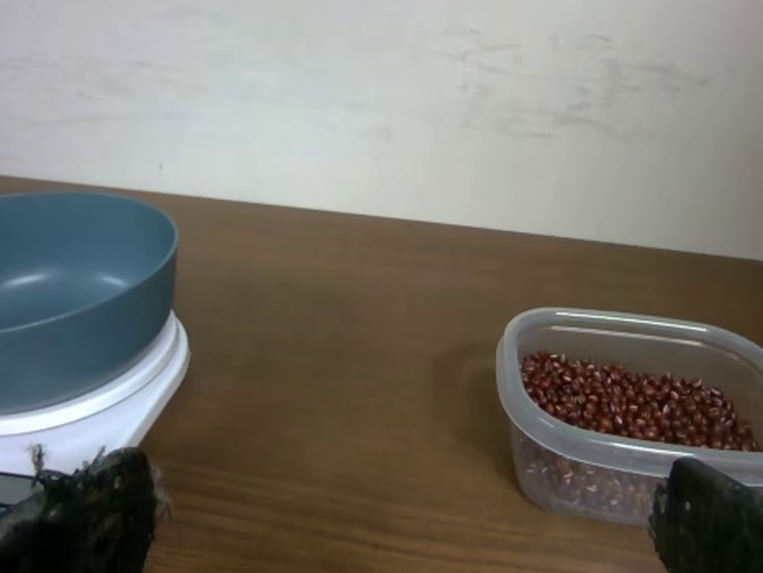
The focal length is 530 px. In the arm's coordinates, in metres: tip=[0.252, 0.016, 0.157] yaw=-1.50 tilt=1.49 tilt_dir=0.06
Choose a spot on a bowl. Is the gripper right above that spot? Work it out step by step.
Bowl: at (33, 272)
Where the gripper would land: below the image
Offset right in the image ≈ -0.250 m
Offset up in the image ≈ 0.246 m
Image right, in the arm's axes = (cos(yaw), sin(yaw)) = (cos(-1.50), sin(-1.50)) = (0.071, -0.997)
Image up, in the arm's axes = (-sin(yaw), cos(yaw)) = (0.997, 0.071)
Move = offset right × image right + offset up × image up = -0.250 × (0.071, -0.997) + 0.246 × (0.997, 0.071) = (0.228, 0.267) m
Target = tip + move = (0.252, 0.016) + (0.228, 0.267) = (0.480, 0.283) m
Length of the move = √(0.228² + 0.267²) = 0.351 m
Lined up (within 0.02 m)? 0.351 ≥ 0.02, so no
